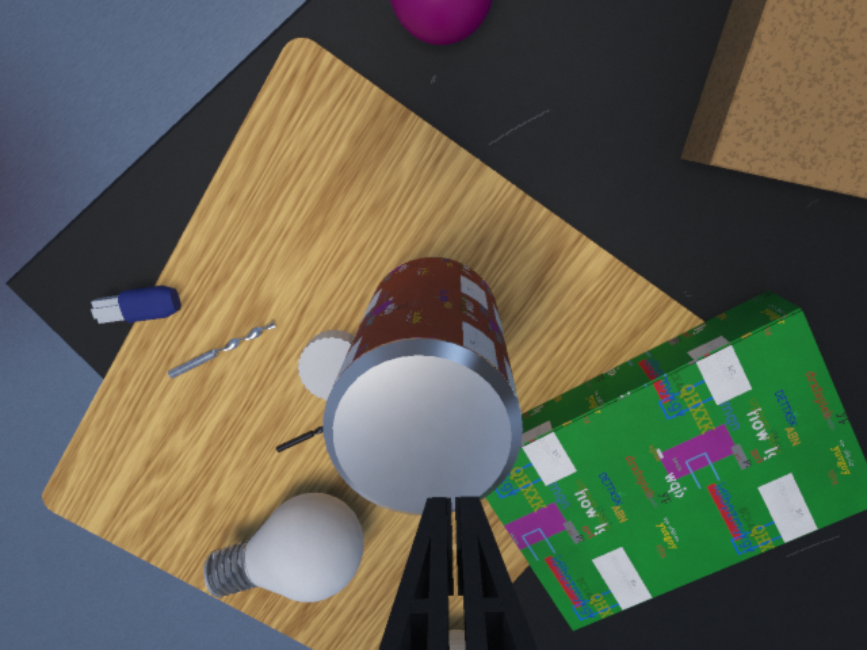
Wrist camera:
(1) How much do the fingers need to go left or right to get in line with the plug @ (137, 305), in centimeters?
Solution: 15.4 cm to the left.
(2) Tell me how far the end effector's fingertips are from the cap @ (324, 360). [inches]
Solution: 7.9 in.
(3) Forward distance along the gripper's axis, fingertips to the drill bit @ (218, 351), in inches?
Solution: 7.7 in.
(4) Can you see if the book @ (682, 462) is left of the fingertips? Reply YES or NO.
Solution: NO.
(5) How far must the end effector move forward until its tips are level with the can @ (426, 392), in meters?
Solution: 0.075 m.
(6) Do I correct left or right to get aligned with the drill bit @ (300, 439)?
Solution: Left.
